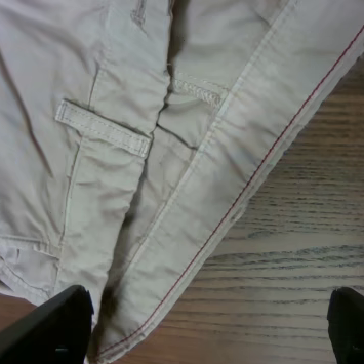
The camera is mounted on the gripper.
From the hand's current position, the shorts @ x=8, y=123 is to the left.
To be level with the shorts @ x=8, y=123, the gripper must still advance 0.146 metres.
